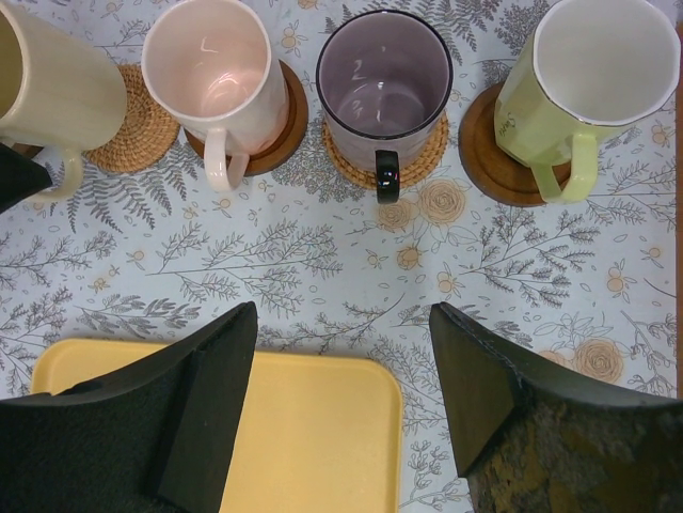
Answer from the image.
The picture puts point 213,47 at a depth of 12.1 in.
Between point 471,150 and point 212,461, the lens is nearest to point 212,461.
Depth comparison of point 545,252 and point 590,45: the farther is point 545,252.
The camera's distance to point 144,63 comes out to 10.7 in.
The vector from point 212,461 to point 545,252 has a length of 12.5 in.
